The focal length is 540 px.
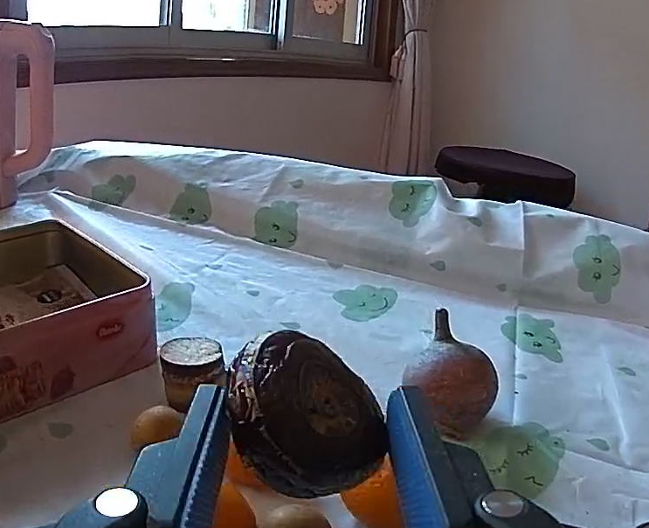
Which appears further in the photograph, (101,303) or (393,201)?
(393,201)

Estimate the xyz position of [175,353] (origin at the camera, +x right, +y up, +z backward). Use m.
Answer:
(-0.074, -0.044, -0.256)

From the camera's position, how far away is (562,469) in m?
0.230

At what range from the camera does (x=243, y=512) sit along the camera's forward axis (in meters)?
0.173

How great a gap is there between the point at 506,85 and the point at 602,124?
1.651ft

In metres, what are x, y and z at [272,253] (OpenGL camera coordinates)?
(-0.044, 0.009, -0.462)

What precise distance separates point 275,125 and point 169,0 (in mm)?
625

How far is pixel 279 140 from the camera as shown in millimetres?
1966

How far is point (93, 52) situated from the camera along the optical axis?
130.8 centimetres

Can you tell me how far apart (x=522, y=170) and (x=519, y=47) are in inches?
29.04

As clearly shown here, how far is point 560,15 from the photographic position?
7.004 ft

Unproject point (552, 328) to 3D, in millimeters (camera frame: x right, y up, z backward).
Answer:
(171, -48, -376)

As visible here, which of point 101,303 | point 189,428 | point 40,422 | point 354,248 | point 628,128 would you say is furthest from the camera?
point 628,128

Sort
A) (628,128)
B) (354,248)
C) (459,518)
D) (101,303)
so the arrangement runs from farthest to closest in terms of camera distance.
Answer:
1. (628,128)
2. (354,248)
3. (101,303)
4. (459,518)

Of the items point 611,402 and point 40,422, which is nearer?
point 40,422

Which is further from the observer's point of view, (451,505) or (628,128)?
(628,128)

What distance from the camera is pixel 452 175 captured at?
82.83 inches

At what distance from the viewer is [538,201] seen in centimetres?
198.5

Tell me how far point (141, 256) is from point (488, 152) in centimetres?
210.3

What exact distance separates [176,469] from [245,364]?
0.034 meters

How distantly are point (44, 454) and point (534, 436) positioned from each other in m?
0.238

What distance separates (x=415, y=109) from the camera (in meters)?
2.396

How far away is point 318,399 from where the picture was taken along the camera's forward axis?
11.2 cm
